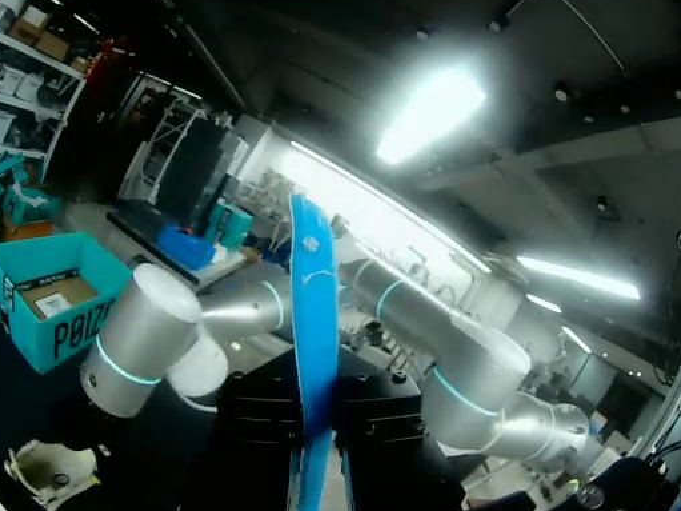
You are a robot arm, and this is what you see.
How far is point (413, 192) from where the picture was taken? The depth is 5554 mm.
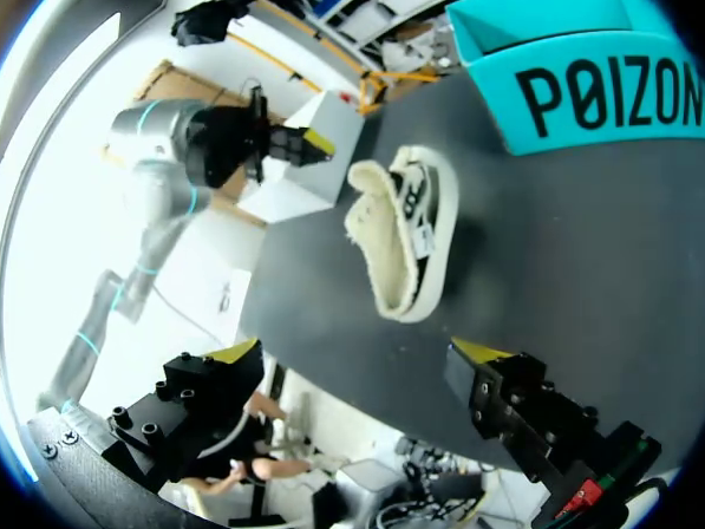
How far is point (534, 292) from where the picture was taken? The depth is 212 mm.
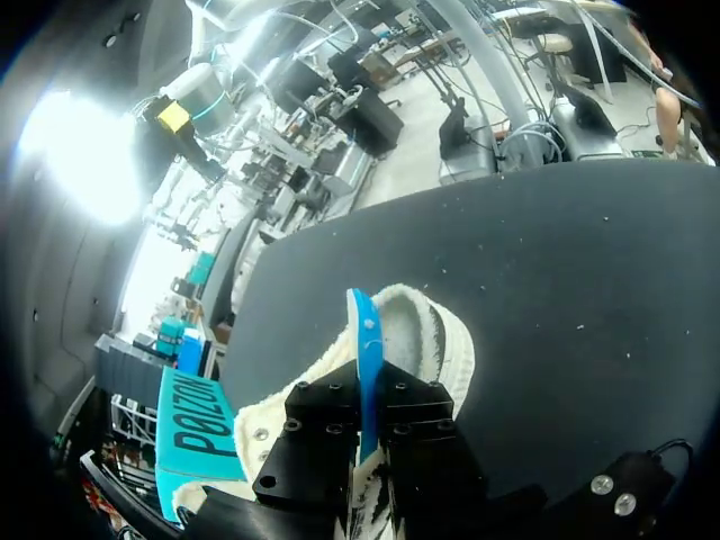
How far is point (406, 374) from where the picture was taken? The depth is 92 mm.
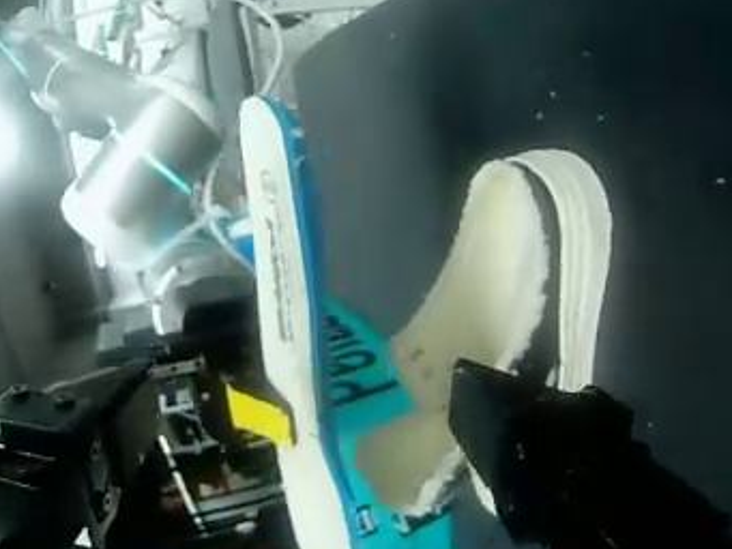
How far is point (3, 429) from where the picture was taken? The depth is 64 mm.
